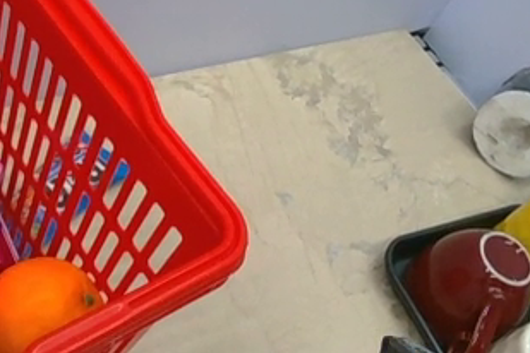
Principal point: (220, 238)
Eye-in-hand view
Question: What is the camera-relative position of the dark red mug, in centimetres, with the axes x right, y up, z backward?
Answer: (22.1, -4.0, -58.7)

